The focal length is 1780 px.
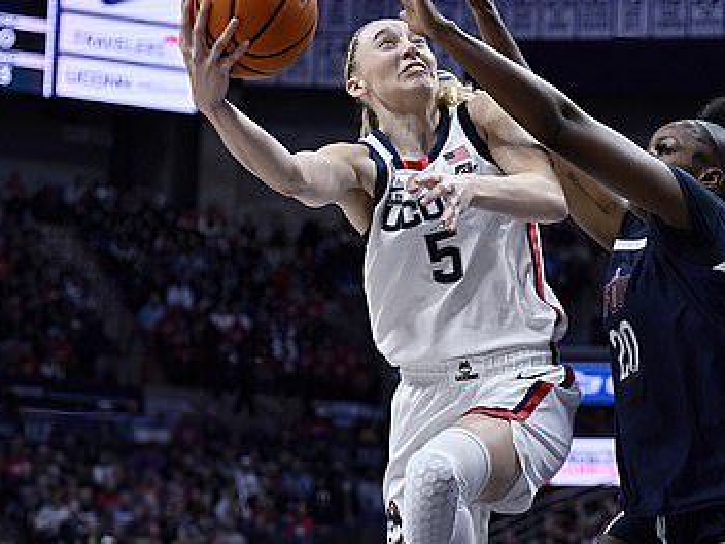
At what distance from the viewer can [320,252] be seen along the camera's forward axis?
91.1 ft

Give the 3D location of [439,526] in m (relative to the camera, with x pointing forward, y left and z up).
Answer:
(4.89, -0.21, -0.70)

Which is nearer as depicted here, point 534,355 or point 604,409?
point 534,355

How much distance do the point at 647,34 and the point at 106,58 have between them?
847 cm

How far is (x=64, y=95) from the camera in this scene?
23560 mm

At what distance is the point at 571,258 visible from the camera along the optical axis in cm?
2748

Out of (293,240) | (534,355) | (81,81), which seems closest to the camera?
(534,355)

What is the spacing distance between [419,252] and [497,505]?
31.9 inches

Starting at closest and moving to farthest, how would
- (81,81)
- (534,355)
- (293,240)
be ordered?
(534,355) → (81,81) → (293,240)

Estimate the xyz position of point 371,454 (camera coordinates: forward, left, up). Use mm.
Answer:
(25433, -131, -2600)

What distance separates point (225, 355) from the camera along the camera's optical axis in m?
25.9

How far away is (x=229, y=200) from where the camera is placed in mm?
29485

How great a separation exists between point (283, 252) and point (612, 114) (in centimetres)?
581

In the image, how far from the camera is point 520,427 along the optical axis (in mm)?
5225

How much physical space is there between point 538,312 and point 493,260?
0.76 feet

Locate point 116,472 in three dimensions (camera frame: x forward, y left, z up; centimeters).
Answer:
(2334, 319, -261)

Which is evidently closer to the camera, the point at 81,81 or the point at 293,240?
the point at 81,81

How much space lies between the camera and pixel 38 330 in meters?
24.7

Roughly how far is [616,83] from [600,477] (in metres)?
7.10

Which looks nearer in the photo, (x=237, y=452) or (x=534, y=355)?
(x=534, y=355)

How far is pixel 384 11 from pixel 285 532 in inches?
341

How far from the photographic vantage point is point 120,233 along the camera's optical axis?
1067 inches

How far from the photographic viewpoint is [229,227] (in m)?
28.8
